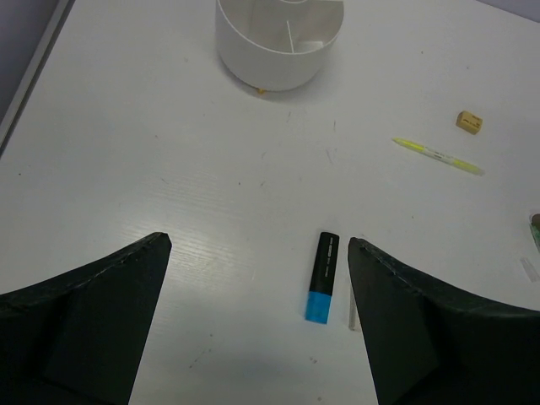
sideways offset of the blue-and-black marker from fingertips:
Right: 0.065 m.
